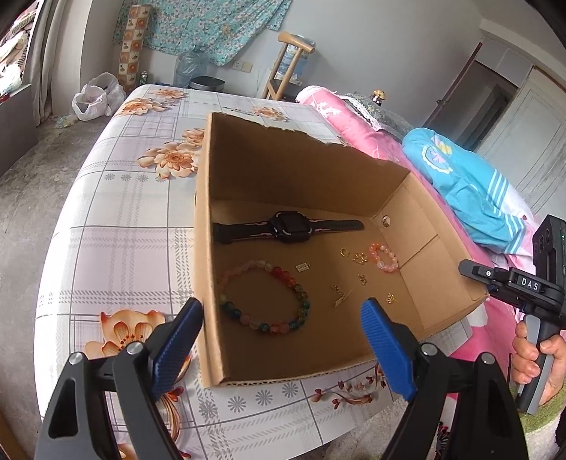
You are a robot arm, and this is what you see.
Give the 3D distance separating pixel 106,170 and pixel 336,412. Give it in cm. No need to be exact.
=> 40cm
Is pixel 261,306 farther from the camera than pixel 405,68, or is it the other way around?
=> Pixel 405,68
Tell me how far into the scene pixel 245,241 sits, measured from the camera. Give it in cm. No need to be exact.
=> 26cm
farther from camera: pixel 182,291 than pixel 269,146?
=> No
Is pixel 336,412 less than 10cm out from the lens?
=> No
